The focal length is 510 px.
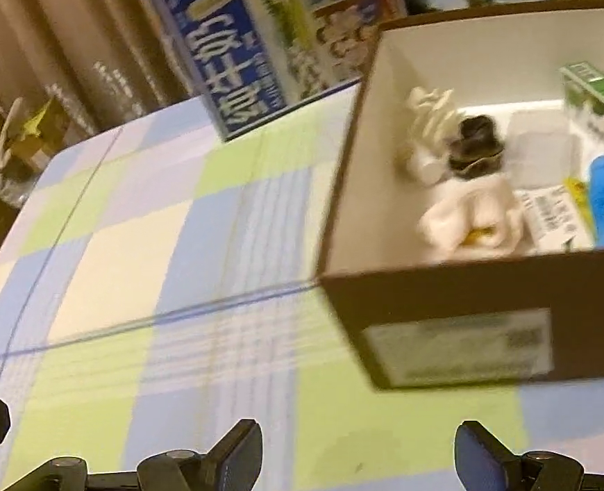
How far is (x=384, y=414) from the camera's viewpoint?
1.061ft

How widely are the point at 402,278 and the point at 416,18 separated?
336 millimetres

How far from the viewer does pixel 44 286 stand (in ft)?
1.921

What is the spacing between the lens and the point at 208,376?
1.312 feet

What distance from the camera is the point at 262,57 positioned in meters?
0.601

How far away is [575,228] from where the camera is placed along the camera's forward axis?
339mm

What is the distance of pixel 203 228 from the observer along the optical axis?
0.542m

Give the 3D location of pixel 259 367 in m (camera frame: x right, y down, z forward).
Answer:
(-0.033, 0.092, 0.389)

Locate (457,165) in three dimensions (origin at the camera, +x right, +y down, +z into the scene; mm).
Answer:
(140, -75, 459)

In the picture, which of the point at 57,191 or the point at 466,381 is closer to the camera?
the point at 466,381

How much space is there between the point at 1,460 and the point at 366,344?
37.8cm

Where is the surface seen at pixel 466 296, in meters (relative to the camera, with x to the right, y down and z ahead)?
(0.082, 0.025, 0.251)

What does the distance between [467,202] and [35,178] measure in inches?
49.77

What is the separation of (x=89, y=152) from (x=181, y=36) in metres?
0.349

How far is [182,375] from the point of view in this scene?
16.14 inches

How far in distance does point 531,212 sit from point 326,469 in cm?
23.7

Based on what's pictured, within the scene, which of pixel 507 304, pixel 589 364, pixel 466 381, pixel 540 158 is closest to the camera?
pixel 507 304

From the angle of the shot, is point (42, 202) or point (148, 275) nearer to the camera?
point (148, 275)

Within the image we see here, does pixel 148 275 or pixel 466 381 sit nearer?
pixel 466 381

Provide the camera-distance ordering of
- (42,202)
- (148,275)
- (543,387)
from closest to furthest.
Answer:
(543,387) → (148,275) → (42,202)

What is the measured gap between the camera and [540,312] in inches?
9.74

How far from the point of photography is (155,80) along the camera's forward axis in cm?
169.1

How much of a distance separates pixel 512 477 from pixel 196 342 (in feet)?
1.224
